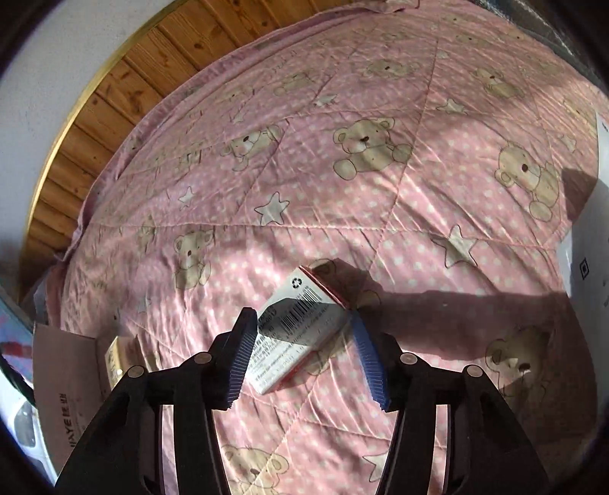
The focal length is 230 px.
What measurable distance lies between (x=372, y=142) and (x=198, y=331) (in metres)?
0.20

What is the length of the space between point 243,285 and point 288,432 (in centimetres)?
10.4

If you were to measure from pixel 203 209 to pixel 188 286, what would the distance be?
77 millimetres

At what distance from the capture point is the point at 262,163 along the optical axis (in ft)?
0.66

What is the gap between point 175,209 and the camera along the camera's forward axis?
23.7 centimetres

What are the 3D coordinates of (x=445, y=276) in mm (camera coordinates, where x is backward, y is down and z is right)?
(-107, 12, 76)

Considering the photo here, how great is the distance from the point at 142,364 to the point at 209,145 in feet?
0.88

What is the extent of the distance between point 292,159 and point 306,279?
0.11 meters

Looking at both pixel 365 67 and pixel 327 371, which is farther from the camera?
pixel 365 67

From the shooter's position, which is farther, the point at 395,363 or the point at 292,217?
the point at 292,217

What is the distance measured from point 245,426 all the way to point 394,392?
0.11 meters

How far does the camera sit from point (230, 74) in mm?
343

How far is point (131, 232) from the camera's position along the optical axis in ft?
0.91

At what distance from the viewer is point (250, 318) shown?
10.7 centimetres

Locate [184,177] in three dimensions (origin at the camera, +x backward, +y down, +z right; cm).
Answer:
(-25.7, -9.4, -14.7)

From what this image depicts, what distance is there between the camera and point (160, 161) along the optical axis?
0.33 m

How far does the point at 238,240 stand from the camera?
6.99 inches

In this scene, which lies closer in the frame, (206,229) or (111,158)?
(206,229)

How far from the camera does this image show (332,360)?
0.12 m

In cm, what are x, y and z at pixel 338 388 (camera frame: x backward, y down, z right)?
(-11.1, 7.3, 2.0)

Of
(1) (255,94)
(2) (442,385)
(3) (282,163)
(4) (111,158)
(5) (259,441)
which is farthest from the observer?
(4) (111,158)

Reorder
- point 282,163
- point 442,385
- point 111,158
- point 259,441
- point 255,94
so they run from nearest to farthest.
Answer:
point 442,385 < point 259,441 < point 282,163 < point 255,94 < point 111,158

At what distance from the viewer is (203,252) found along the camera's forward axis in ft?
0.62
